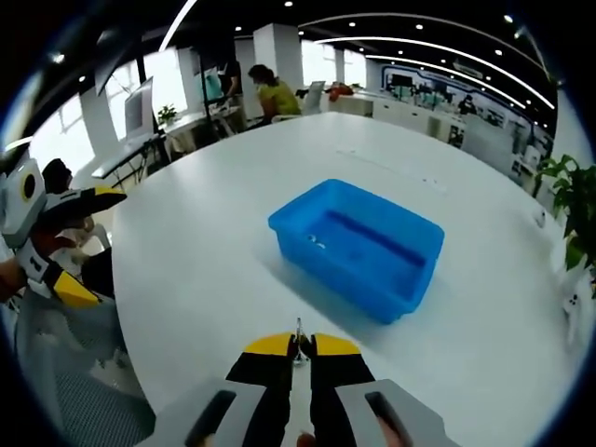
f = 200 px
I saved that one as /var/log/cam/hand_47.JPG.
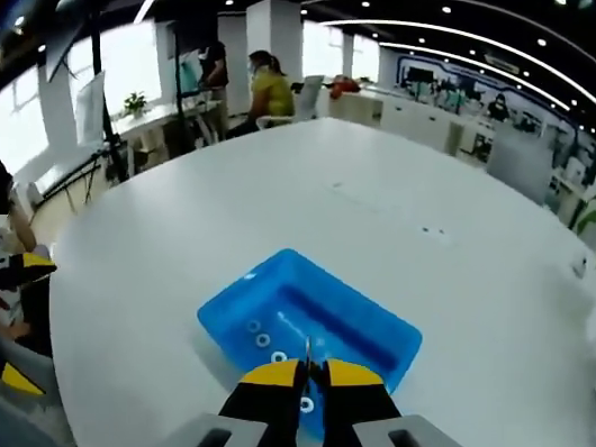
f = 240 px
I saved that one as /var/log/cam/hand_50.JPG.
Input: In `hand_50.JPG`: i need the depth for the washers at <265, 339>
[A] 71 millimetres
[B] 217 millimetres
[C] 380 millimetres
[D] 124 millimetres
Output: B
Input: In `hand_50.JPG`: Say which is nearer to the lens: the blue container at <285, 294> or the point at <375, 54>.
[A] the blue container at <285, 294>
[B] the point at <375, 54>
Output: A
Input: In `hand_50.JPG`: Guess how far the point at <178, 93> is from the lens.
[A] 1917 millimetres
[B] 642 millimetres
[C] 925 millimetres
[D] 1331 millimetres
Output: D
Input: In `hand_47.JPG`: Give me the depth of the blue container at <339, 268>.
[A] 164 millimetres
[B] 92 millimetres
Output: A
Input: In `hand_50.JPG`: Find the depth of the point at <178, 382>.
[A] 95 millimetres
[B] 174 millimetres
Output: B
